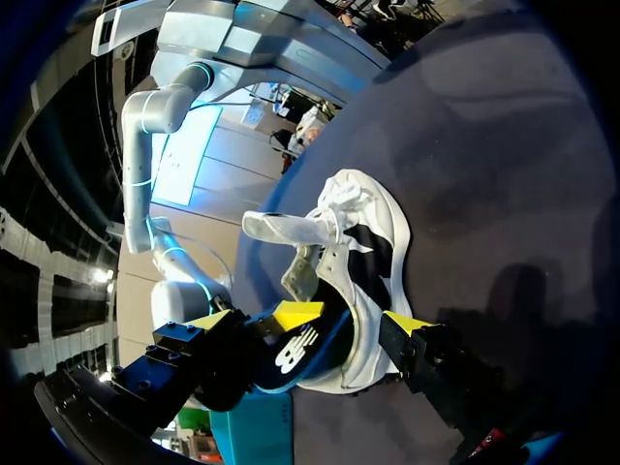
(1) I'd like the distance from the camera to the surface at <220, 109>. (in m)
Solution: 1.664 m
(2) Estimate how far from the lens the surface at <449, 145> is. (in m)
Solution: 0.190 m
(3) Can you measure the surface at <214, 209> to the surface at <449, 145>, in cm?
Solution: 230.0 cm
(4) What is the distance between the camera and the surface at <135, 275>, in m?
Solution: 1.578 m
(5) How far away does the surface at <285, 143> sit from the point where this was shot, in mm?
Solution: 2611 mm
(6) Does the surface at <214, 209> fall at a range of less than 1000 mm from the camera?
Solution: No
